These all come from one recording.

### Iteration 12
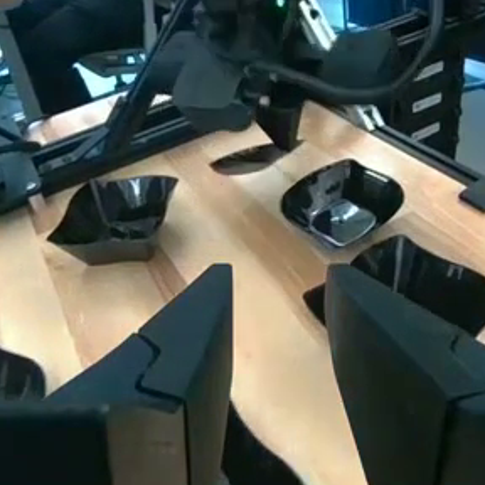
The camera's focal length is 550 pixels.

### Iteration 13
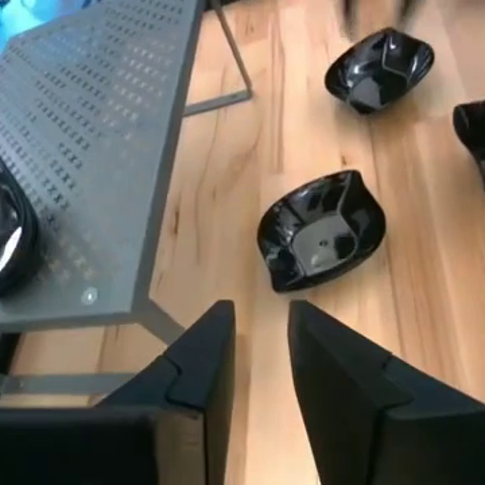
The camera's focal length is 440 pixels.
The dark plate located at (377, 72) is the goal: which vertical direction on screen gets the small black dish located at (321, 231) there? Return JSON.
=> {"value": "up"}
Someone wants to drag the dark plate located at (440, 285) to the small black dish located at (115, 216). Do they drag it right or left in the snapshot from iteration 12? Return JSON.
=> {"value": "left"}
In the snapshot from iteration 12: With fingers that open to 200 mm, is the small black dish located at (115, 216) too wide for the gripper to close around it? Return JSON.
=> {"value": false}
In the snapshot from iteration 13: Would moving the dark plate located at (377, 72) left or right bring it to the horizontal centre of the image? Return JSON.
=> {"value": "left"}
